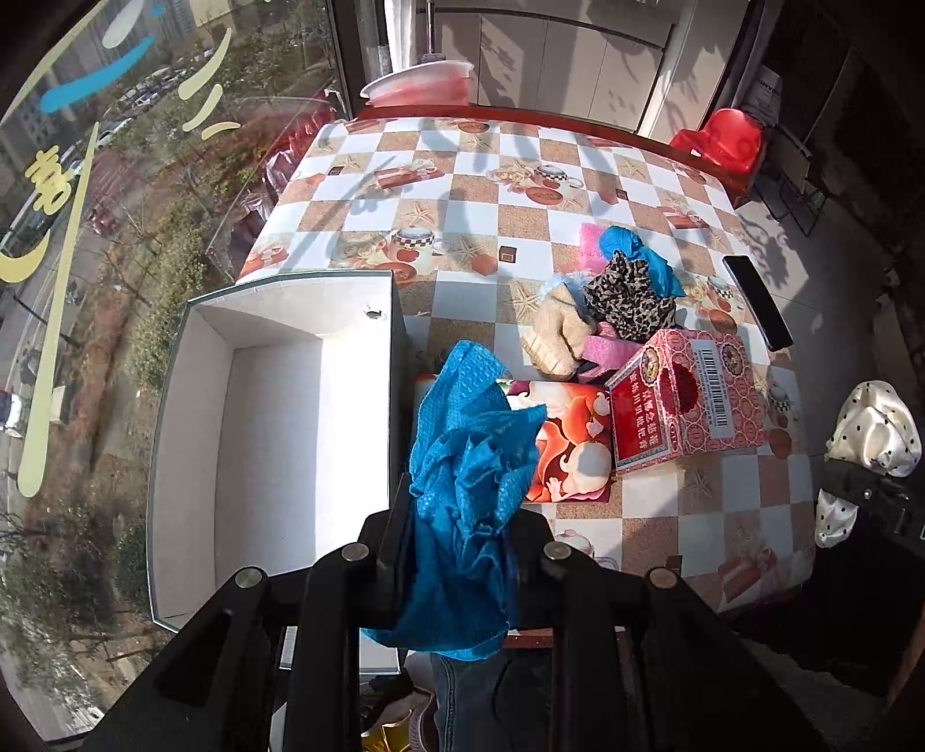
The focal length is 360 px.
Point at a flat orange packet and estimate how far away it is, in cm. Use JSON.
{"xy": [569, 440], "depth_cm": 24.0}
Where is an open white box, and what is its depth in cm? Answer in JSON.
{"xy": [265, 417], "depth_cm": 31.2}
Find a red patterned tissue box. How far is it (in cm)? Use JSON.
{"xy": [688, 398], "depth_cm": 16.2}
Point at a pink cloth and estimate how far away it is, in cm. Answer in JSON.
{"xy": [595, 243], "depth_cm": 36.1}
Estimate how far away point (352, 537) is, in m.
0.277
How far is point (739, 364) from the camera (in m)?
0.169
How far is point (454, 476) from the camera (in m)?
0.087
